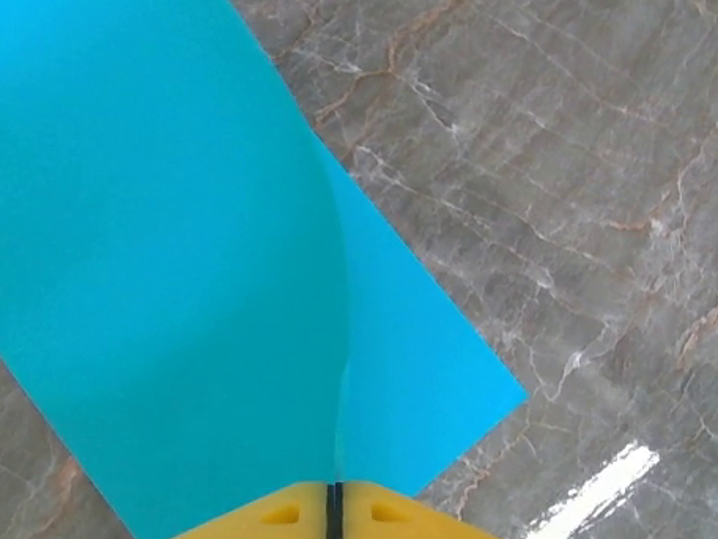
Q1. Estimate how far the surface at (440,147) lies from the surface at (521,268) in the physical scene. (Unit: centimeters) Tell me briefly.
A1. The surface at (521,268) and the surface at (440,147) sit about 3.8cm from each other.

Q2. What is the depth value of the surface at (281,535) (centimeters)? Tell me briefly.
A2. From the viewpoint of this photo, the surface at (281,535) is 7.3cm away.

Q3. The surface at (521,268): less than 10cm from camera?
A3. no

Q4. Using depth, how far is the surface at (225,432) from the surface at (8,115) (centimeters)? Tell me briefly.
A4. The surface at (225,432) and the surface at (8,115) are 9.6cm apart.

